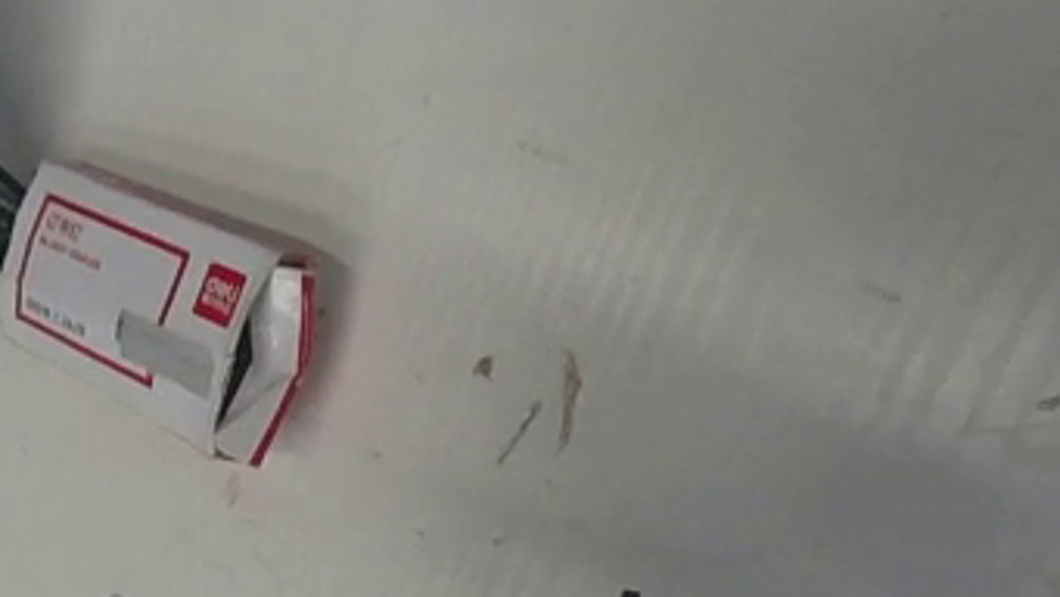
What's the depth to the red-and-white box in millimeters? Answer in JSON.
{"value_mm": 223}
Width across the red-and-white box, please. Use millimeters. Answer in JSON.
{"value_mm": 37}
